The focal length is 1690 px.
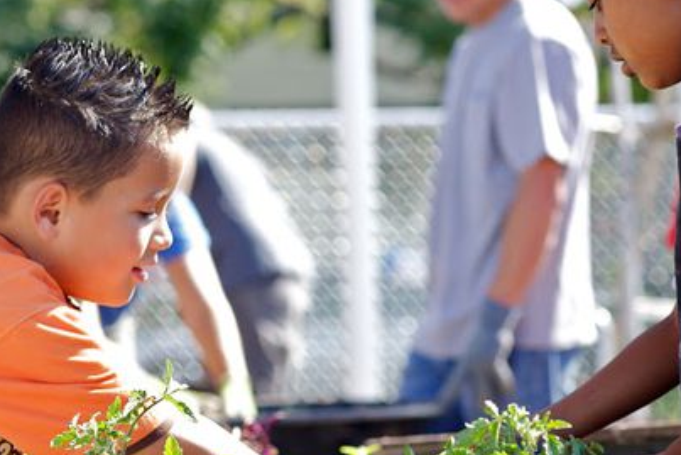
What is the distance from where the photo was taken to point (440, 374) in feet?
17.0

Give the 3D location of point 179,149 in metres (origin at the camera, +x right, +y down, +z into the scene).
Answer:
(-0.24, -0.11, 2.48)

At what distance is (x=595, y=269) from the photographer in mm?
8652

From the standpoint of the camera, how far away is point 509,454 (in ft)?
6.94

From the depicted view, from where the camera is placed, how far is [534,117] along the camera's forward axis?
16.4 feet

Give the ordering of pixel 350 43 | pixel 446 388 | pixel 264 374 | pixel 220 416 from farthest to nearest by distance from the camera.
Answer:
pixel 350 43 → pixel 264 374 → pixel 446 388 → pixel 220 416

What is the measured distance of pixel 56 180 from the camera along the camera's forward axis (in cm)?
239

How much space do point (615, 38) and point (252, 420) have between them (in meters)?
1.33

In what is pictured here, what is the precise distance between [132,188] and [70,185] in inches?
3.5

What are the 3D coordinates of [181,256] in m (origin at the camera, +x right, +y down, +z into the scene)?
(-0.41, 0.07, 4.32)

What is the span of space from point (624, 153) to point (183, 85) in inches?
610

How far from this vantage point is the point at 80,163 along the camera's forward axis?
2382mm

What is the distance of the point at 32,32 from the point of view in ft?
67.7

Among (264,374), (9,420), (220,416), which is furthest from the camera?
(264,374)

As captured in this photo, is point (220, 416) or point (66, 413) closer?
point (66, 413)

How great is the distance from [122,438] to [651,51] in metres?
0.88

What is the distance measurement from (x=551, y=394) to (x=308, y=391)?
142 inches

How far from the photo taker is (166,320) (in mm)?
8384

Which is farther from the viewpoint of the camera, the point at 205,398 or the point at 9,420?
the point at 205,398

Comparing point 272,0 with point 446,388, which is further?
point 272,0

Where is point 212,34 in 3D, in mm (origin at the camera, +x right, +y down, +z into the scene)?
(-1724, -2586, 22631)

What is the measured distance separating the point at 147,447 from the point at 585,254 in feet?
10.8

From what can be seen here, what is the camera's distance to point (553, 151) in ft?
16.3
